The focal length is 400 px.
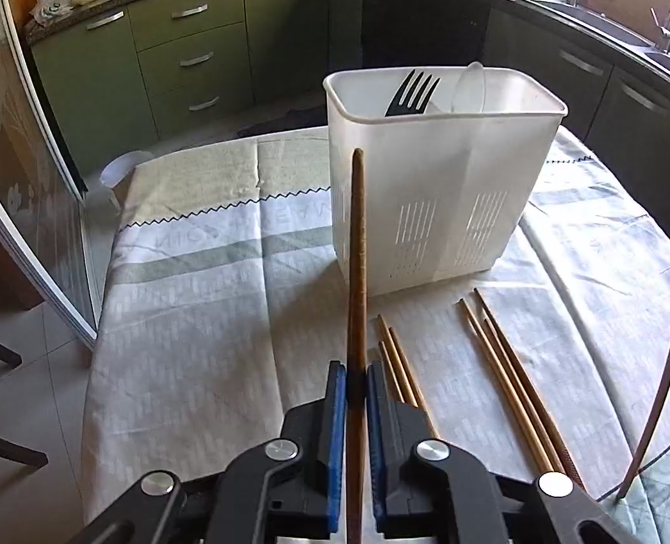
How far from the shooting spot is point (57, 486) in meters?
0.780

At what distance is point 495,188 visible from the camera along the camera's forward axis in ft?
0.784

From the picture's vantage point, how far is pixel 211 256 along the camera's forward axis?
337 mm

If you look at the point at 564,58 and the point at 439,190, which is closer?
the point at 439,190

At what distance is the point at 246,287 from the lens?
316 millimetres

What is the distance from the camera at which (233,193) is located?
389mm

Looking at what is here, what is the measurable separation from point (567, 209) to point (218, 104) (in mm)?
1653

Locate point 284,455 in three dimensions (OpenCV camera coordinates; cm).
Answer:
(-1.1, 3.8, 7.5)

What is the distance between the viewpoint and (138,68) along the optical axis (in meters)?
1.303

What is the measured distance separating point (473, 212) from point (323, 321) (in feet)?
0.443

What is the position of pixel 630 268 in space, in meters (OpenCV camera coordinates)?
(0.306, -0.005, 0.326)

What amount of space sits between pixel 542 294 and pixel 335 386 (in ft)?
0.885

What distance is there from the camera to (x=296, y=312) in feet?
0.988

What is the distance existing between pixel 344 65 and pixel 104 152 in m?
1.165

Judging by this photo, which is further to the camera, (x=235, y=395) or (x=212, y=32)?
(x=212, y=32)

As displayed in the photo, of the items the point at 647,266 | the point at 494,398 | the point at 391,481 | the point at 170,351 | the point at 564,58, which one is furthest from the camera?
the point at 564,58

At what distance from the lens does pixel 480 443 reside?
23.3 cm

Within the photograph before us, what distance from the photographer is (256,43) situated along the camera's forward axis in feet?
4.946

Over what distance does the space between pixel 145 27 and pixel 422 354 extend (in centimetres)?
158.3

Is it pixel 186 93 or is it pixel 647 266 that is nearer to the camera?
pixel 647 266

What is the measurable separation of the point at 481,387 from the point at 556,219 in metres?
0.217

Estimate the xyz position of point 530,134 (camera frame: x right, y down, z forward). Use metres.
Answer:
(0.116, -0.083, 0.205)

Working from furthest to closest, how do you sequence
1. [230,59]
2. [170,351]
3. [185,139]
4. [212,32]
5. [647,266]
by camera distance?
1. [185,139]
2. [230,59]
3. [212,32]
4. [647,266]
5. [170,351]
